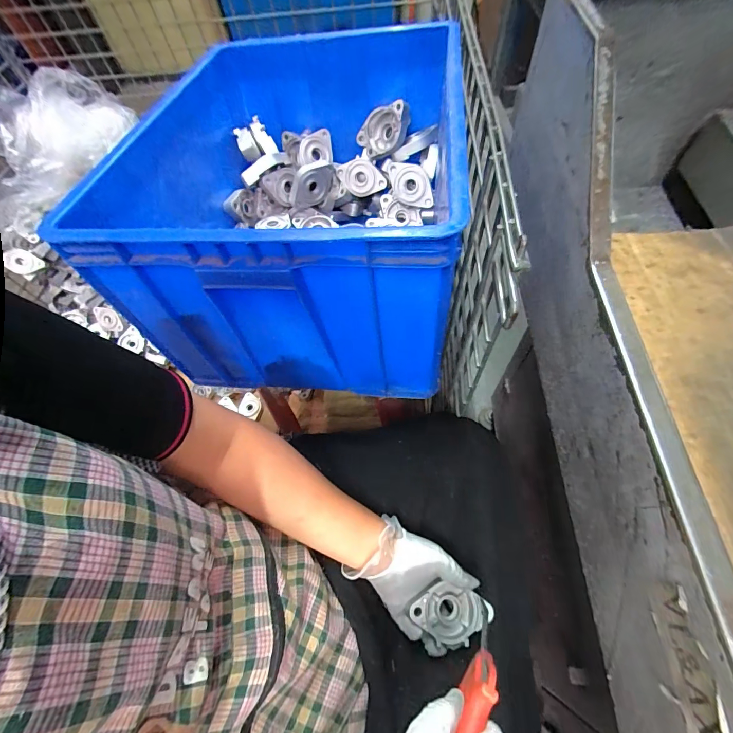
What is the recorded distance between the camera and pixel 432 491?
44.8cm

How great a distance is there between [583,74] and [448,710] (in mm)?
548

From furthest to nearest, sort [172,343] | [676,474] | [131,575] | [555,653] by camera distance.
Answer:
[555,653] > [172,343] > [676,474] > [131,575]

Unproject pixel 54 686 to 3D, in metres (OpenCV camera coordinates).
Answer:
(-0.132, 0.135, 0.154)

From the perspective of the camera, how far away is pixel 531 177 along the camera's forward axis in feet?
1.455

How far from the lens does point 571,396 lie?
0.347m

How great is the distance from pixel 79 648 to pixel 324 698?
11.12 inches

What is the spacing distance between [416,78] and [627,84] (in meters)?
0.354

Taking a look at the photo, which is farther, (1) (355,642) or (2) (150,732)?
(1) (355,642)

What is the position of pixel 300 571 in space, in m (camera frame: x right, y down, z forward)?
(-0.068, 0.213, 0.376)

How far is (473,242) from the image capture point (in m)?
0.449

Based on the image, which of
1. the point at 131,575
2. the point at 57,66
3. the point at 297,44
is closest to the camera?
the point at 131,575

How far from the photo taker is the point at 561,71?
0.361 meters

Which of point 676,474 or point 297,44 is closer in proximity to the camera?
point 676,474

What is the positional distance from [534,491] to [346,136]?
84.5 cm

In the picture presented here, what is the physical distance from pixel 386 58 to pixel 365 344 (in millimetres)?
548

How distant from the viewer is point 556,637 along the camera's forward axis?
589 millimetres

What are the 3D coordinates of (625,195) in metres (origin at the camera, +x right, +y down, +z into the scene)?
(0.424, -0.280, 0.593)

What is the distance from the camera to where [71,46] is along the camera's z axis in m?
0.954

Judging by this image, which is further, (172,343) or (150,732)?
(172,343)

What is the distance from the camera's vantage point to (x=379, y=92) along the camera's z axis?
0.724 meters

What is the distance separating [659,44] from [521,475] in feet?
2.233

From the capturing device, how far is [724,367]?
0.280 metres
